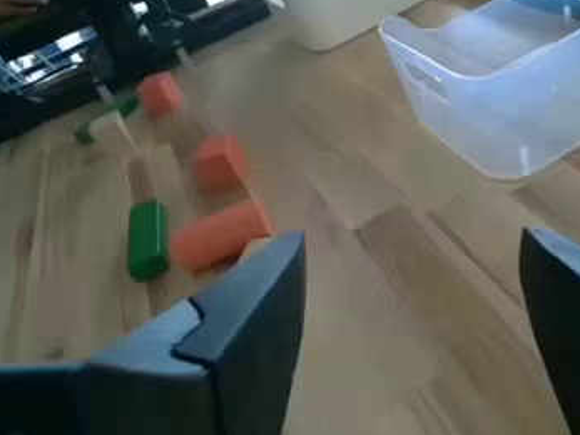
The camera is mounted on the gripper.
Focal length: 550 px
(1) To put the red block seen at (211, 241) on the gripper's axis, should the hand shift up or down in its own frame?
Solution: It's down.
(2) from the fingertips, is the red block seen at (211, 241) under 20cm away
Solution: Nope.
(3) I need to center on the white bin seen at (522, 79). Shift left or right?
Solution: Right, that's it.
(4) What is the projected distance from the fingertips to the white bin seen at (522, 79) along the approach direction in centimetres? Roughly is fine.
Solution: Approx. 20cm.
